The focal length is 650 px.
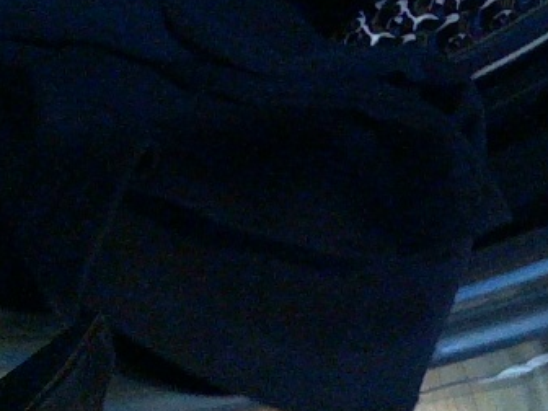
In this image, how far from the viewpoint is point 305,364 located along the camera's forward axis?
22.1 cm

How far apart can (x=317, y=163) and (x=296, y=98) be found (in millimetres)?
27

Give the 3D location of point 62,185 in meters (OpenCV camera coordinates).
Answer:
(-0.068, -0.007, 0.215)

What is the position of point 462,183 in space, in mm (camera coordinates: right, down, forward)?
(67, -8, 227)

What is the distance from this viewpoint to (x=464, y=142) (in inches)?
9.18

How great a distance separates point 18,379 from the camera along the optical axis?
8.3cm

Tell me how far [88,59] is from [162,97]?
0.03 m

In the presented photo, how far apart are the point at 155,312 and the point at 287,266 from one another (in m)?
0.05

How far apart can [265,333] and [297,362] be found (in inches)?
0.59

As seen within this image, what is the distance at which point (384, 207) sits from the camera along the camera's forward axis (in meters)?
0.24

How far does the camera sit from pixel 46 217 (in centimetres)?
21.1

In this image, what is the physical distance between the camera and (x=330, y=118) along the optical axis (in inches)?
9.76

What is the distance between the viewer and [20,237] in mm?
212

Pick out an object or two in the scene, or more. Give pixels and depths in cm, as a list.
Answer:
- cloth (263, 240): 23.2 cm

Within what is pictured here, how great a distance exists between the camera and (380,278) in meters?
0.23
